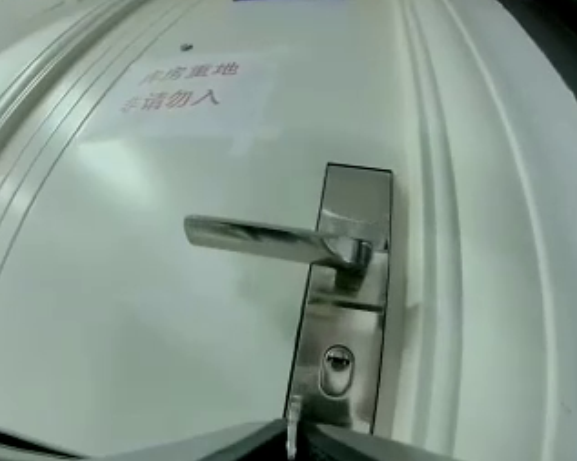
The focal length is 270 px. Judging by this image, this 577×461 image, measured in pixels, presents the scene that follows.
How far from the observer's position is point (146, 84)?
1.453ft

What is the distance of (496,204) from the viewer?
209mm

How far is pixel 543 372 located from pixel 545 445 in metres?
0.055

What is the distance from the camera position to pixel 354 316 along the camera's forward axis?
0.663 feet

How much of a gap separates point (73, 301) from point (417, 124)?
0.421 metres

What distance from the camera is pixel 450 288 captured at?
7.31 inches

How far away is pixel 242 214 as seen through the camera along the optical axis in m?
0.280

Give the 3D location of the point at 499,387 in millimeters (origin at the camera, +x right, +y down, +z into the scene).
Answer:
(150, 104, 140)

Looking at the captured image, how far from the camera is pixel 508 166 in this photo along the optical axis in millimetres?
224

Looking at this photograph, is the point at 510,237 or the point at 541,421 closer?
the point at 541,421

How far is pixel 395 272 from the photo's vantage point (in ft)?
0.720

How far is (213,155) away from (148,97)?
20.9cm

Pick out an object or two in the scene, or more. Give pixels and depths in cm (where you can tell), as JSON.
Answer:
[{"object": "smooth white door", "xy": [93, 339], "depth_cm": 22.5}, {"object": "key", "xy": [293, 412]}, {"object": "oval keyhole", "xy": [337, 365], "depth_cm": 18.5}, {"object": "straight lever handle", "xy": [257, 237], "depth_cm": 16.9}, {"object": "tall brushed-steel lock plate", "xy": [355, 201], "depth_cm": 27.1}]

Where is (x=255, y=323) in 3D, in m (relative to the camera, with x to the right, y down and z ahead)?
(-0.029, 0.078, 0.222)

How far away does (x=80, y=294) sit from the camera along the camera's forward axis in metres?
0.251

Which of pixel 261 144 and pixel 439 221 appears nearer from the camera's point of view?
pixel 439 221

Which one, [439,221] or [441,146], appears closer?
[439,221]

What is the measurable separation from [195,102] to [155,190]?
0.160 metres
